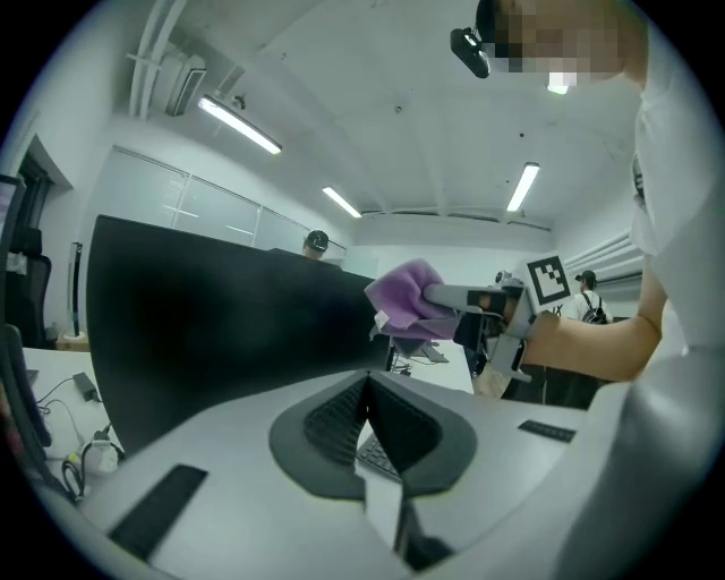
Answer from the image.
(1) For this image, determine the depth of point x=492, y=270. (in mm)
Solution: Its depth is about 3394mm.
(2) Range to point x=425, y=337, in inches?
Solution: It's 9in away.
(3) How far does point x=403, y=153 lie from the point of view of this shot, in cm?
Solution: 248cm, roughly.
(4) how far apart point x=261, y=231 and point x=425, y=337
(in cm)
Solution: That's roughly 312cm.
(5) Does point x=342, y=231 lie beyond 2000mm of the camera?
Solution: yes
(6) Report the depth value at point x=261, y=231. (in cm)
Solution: 254cm or so.
